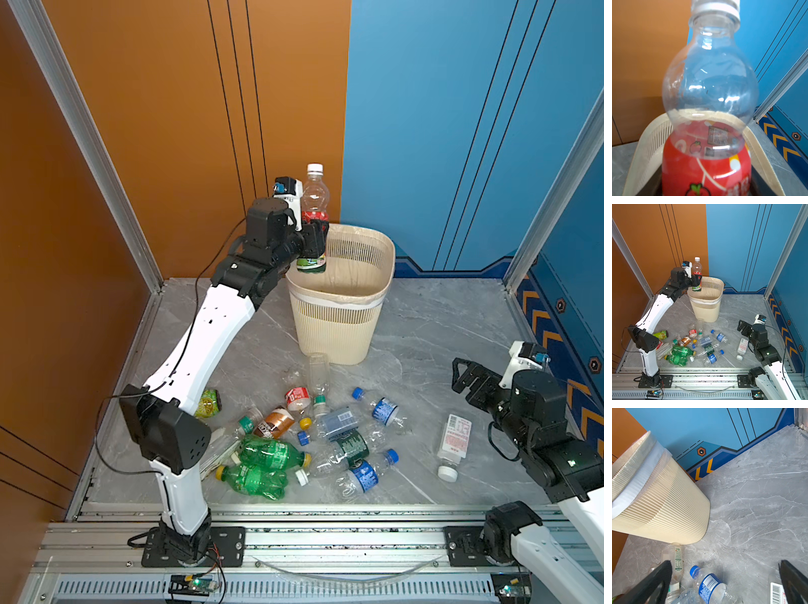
The along-axis distance from the fingertips to the barcoded label at pixel (775, 592) works out to 53 mm.
Getting the TCP in line with the barcoded label at pixel (775, 592) takes 99 mm to the right and 152 mm down.
